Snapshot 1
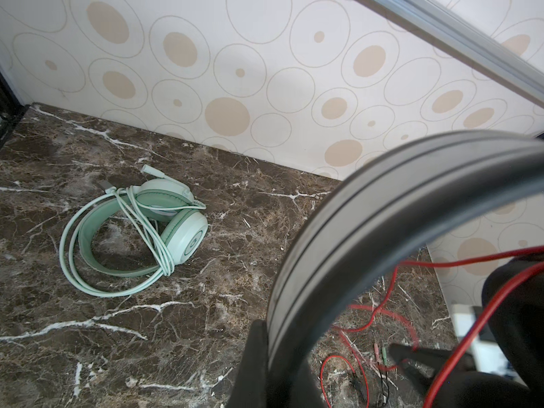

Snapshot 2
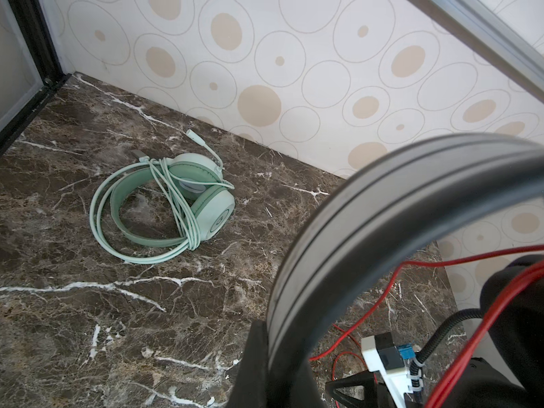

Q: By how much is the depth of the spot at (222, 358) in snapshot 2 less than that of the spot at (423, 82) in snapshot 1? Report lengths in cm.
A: 9.5cm
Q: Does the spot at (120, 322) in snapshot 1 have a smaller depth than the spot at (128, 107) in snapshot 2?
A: Yep
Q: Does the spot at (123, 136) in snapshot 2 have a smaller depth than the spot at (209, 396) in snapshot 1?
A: Nope
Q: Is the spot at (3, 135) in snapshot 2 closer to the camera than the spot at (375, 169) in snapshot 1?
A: Nope
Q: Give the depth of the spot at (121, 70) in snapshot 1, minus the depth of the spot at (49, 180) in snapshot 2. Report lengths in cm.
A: 5.8cm
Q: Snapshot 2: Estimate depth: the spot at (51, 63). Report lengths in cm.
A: 46.7cm
